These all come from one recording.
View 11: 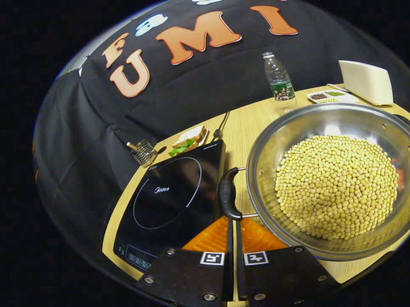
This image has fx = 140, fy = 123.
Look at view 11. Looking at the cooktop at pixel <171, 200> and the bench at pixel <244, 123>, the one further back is the bench.
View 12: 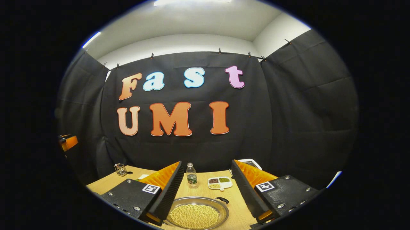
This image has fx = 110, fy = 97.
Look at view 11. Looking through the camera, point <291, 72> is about 46 centimetres away.
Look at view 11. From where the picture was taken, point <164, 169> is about 36 centimetres away.
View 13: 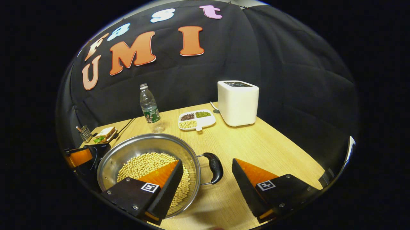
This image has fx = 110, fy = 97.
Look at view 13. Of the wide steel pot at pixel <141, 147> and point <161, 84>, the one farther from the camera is point <161, 84>.
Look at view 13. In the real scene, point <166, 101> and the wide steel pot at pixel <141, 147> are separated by 48 centimetres, point to point.
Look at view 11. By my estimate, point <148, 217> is 23 centimetres from the camera.
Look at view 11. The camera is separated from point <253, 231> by 10 centimetres.
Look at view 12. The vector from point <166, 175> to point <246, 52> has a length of 166 centimetres.
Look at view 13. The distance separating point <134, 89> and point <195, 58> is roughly 49 centimetres.
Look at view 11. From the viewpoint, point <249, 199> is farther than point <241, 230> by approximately 11 centimetres.
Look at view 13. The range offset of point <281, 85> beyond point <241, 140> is 24 centimetres.
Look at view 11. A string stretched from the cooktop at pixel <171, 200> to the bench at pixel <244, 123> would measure 37 centimetres.
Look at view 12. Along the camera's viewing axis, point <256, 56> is 112 centimetres out.
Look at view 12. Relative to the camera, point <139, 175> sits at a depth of 60 centimetres.
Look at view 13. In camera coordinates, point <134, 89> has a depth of 56 centimetres.
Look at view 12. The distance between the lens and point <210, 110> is 91 centimetres.
